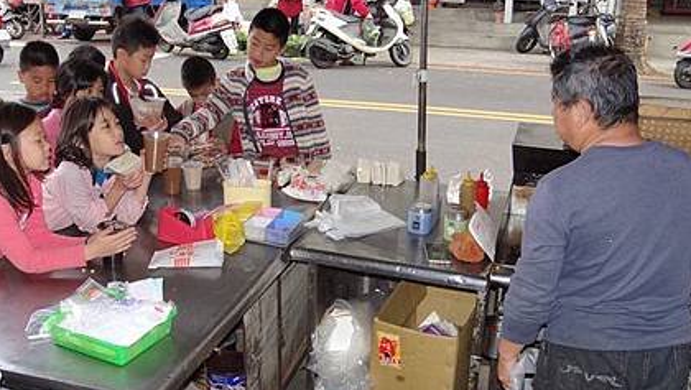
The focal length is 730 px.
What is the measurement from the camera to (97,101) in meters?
2.76

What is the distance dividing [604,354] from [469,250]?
2.05 feet

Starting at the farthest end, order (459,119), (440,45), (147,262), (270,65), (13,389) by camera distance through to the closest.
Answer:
(440,45) > (459,119) > (270,65) > (147,262) > (13,389)

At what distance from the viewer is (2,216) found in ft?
7.48

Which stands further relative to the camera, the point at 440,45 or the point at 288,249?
the point at 440,45

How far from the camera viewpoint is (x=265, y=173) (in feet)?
10.8

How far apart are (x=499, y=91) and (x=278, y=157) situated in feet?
20.3

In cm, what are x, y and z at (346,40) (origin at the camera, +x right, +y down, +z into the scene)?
(1, -221, 1047)

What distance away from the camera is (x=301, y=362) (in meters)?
3.17

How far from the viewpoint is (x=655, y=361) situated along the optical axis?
205 centimetres

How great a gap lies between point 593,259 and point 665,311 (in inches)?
10.5

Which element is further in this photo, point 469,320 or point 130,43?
point 130,43

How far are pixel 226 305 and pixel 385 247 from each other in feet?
2.28

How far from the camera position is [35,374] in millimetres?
1845

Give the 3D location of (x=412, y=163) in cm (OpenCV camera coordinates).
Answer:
(57, -27, 633)

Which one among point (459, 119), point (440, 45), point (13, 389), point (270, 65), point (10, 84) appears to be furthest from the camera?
point (440, 45)

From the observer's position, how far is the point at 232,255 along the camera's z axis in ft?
8.44

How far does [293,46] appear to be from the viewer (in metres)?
11.2

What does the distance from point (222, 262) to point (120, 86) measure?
150cm

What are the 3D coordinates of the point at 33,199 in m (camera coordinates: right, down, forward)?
(-1.06, 0.02, 2.45)

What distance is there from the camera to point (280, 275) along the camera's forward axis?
2694 mm

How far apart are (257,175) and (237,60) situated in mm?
8473

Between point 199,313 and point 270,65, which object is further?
point 270,65
